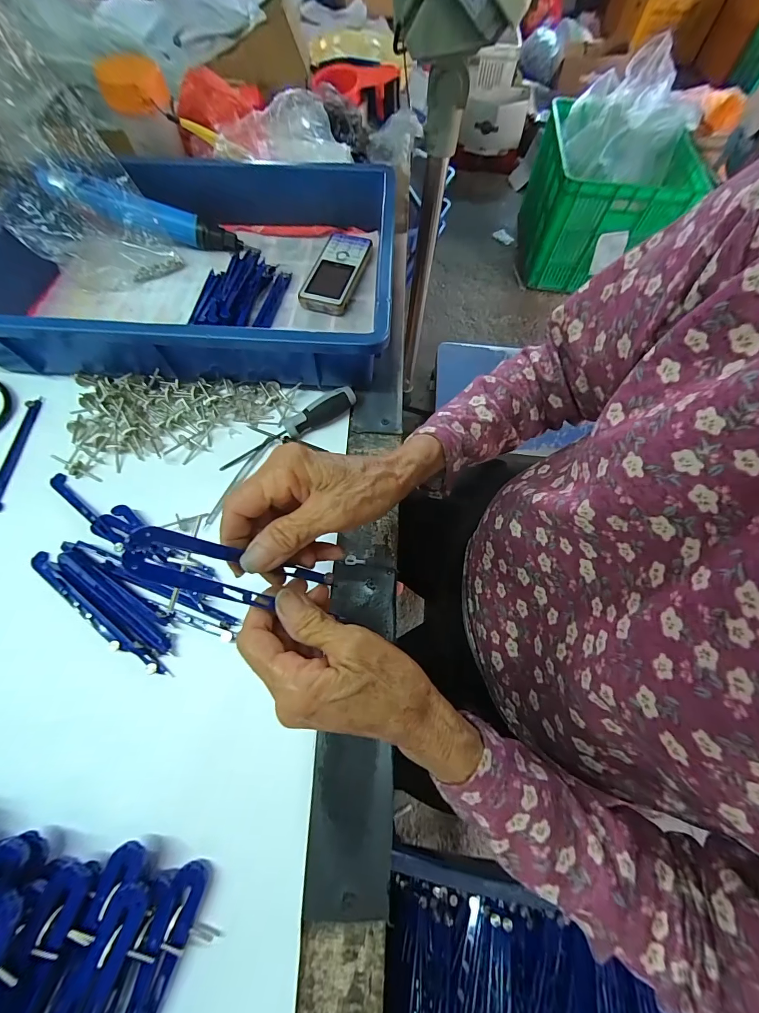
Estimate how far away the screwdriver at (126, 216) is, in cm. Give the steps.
Edges: (36, 175), (240, 251)
Actual size across the view: about 26.4 cm
Apparent size = sqrt((240 - 36)^2 + (251 - 175)^2) = 218 px
Focal length: about 360 px
Distance = focal length * actual size / apparent size = 360 * 26.4 / 218 = 43.6 cm
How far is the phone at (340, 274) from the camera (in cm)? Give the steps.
Edges: (356, 234), (316, 312)
Actual size across the view: about 10.6 cm
Apparent size = sqrt((356 - 316)^2 + (312 - 234)^2) = 88 px
Distance = focal length * actual size / apparent size = 360 * 10.6 / 88 = 43.4 cm
